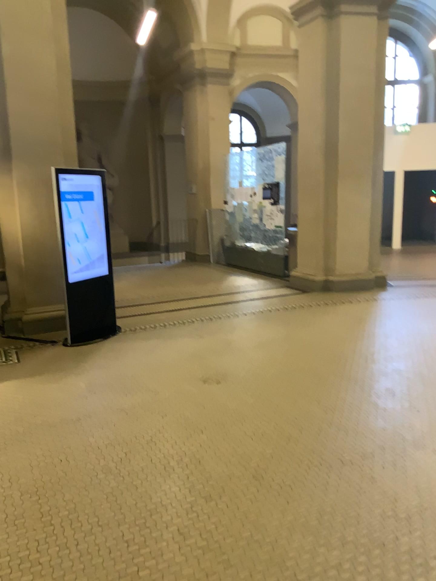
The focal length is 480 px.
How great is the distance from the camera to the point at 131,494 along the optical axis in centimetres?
246

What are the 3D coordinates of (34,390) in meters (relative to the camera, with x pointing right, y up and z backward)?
(-1.46, -0.85, -3.84)

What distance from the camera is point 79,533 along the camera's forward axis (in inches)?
86.0

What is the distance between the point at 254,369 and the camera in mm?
4156

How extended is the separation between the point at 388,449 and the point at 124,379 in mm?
2163

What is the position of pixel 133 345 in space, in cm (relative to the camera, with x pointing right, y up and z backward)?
(-86, -63, -496)

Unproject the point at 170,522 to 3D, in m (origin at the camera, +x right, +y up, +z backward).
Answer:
(-0.22, -1.11, -2.25)

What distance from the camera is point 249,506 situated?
2342 mm

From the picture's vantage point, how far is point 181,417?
3297 millimetres

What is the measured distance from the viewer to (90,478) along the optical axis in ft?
8.53

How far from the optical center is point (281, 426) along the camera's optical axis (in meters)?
3.12

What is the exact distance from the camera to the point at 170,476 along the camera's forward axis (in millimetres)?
2605

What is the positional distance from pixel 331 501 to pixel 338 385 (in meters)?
1.49

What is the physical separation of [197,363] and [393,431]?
186 cm

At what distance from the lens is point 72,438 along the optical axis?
120 inches

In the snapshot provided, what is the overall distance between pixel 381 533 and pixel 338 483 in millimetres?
388
